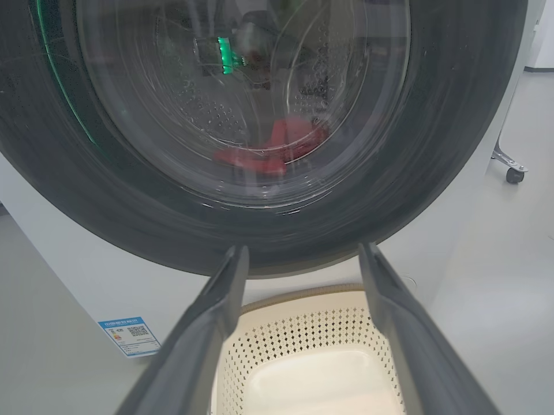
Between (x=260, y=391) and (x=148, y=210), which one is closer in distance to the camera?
(x=148, y=210)

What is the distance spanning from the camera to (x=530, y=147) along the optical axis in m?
1.050

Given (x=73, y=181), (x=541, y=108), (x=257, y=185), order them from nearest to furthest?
1. (x=73, y=181)
2. (x=257, y=185)
3. (x=541, y=108)

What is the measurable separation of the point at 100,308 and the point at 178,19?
36.2cm

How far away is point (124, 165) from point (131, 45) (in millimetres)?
109

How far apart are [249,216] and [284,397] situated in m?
0.292

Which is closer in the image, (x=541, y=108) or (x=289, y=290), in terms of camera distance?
(x=289, y=290)

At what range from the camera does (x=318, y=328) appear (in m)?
0.435

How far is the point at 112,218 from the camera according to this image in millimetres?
277

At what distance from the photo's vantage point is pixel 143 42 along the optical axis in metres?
0.261

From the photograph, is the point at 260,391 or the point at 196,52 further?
the point at 260,391

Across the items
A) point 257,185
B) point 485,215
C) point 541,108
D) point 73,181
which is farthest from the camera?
point 541,108

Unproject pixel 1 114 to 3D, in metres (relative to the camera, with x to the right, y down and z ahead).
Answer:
(-0.196, -0.066, 0.203)

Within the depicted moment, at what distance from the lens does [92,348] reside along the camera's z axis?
1.657 ft

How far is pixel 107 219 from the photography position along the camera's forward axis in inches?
10.88

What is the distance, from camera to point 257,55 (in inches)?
11.74

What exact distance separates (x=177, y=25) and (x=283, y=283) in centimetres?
32.6

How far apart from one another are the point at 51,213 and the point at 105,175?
0.297ft

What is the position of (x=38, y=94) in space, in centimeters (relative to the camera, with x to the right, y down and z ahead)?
(-18.8, -8.9, 22.7)

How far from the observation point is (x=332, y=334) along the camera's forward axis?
443mm

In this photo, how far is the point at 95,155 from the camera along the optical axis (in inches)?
10.06

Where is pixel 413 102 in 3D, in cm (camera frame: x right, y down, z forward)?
(13.0, -10.0, 25.9)

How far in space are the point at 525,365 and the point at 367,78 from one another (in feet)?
1.661
